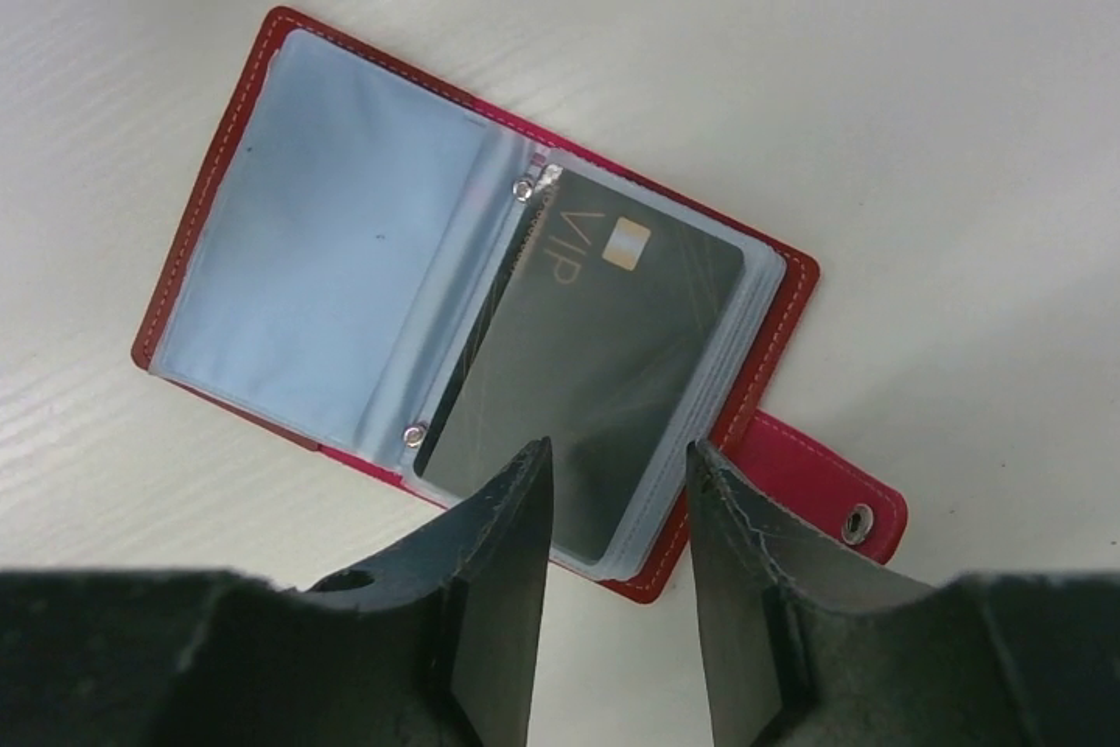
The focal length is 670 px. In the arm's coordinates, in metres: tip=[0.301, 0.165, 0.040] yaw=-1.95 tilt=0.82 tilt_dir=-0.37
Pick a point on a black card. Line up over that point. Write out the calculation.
Black card: pixel (591, 364)
Going straight down, the gripper lands at: (619, 438)
Error right in the image: about -0.007 m
Error up in the image: about 0.018 m
Image right, in the arm's axes = (cos(yaw), sin(yaw)) = (cos(-1.95), sin(-1.95)) = (-0.370, -0.929)
Image up, in the arm's axes = (-sin(yaw), cos(yaw)) = (0.929, -0.370)
Move = error right * image right + error up * image up = -0.007 * (-0.370, -0.929) + 0.018 * (0.929, -0.370) = (0.019, 0.000) m
Target = tip + move = (0.301, 0.165) + (0.019, 0.000) = (0.320, 0.165) m
Distance to move = sqrt(0.019^2 + 0.000^2) = 0.019 m
Lined up before the move (within 0.02 m)? 0.019 < 0.02, so yes
